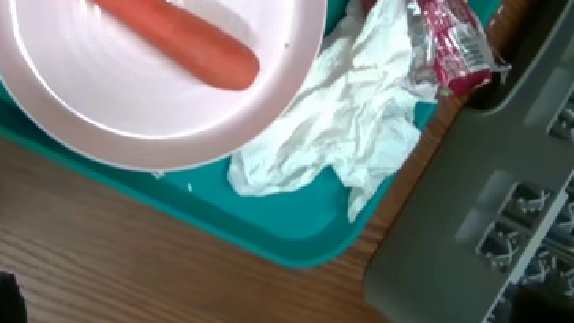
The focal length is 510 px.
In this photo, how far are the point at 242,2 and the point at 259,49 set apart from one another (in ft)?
0.100

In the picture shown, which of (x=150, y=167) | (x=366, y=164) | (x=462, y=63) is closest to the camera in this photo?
(x=150, y=167)

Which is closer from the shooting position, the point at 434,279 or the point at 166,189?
the point at 166,189

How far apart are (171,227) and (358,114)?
5.45 inches

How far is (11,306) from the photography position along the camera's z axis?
0.093 m

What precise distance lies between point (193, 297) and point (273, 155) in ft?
0.373

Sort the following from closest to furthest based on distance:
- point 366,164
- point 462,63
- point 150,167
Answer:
point 150,167, point 462,63, point 366,164

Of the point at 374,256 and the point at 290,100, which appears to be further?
the point at 374,256

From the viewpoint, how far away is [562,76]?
360 millimetres

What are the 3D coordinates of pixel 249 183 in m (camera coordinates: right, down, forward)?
(-0.023, 0.013, 0.323)

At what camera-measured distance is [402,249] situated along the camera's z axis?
0.398m

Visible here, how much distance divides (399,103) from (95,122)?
19.3 cm

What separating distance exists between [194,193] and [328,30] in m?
0.135

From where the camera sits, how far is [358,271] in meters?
0.411

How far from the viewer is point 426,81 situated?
1.078 feet

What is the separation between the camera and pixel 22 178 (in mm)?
278

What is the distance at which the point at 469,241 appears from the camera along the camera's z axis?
1.189ft

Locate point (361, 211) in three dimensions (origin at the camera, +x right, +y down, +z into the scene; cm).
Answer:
(5.3, 3.5, 37.2)

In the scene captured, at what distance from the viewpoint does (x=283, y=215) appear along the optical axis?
359 millimetres

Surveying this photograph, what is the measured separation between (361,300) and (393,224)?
0.218ft

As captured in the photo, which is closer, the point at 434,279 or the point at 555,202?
the point at 555,202

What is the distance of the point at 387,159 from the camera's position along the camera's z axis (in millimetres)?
358

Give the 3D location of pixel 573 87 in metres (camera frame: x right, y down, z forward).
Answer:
(0.195, -0.051, 0.352)
